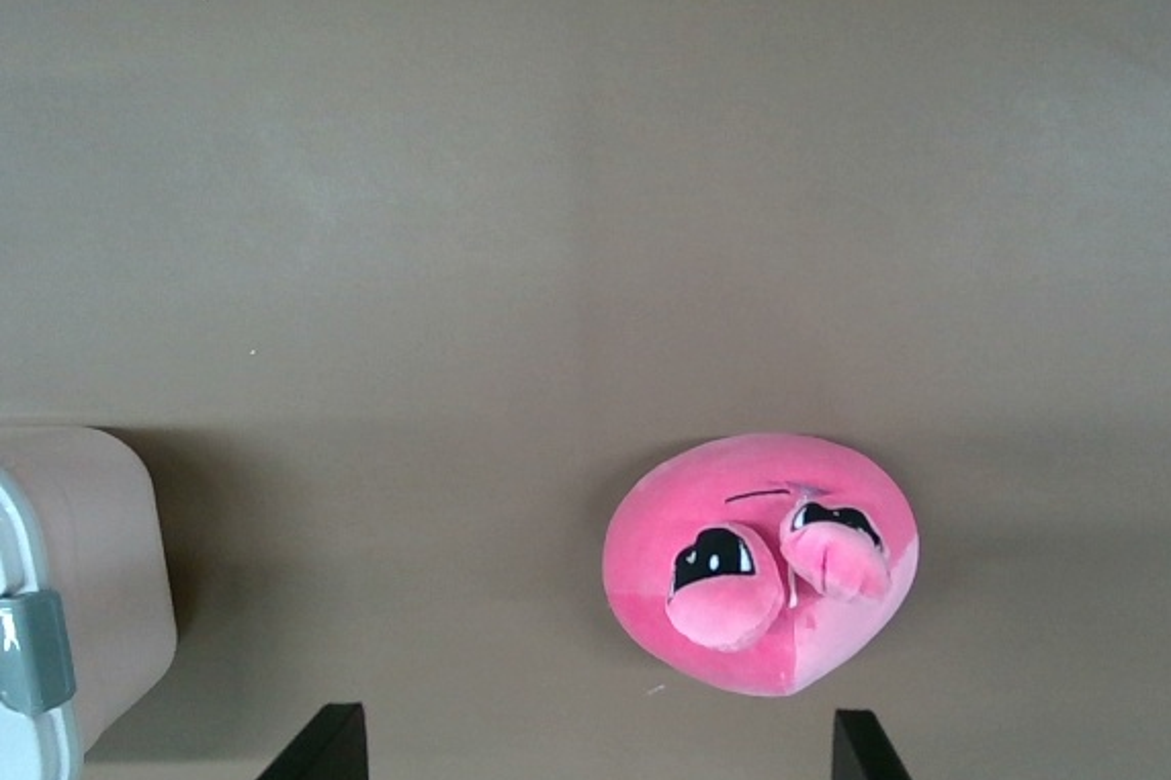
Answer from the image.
Query: In a mirror-image copy of this photo, is the grey clip to the left or right of the toy?
Result: right
Query: Starting above the toy, does the gripper need to move left in the image to reach the lid?
Result: yes
Query: Were the photo reflected across its horizontal midline, where would the lid end up, right or left?
Result: left
Query: Compared with the spot now at the image centre, does the grey clip slip out of the picture earlier or later when the camera turns right?
Result: earlier
